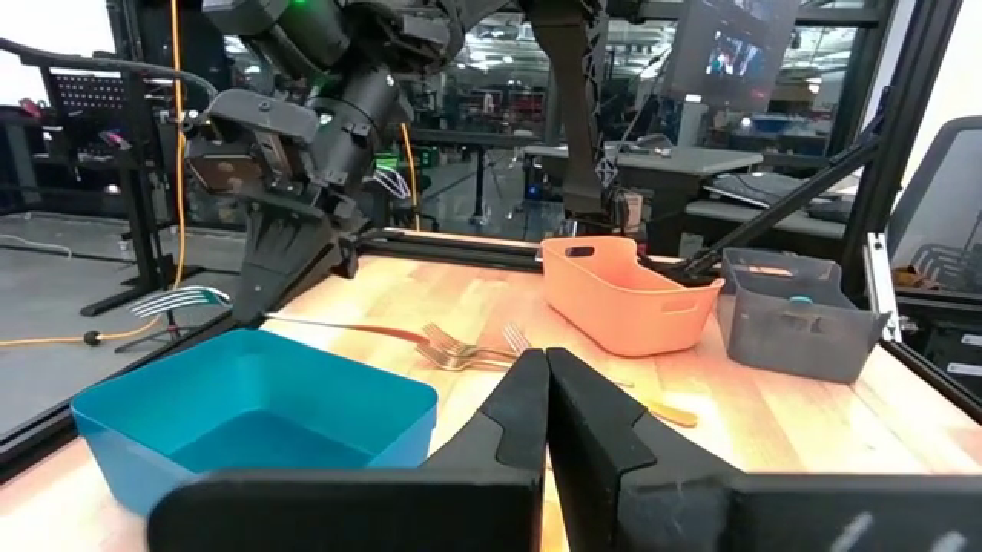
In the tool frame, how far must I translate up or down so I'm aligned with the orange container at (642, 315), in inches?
It's 5.8 inches down.
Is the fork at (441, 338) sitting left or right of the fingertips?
Left, judging by the image.
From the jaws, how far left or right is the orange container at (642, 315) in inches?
Close to 5.3 inches right.
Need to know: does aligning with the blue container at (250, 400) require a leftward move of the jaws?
Yes.
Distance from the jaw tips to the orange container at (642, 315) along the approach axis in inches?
14.2 inches along the approach axis.
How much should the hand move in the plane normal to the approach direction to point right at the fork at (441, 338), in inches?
Move 2.7 inches left and 7.2 inches down.
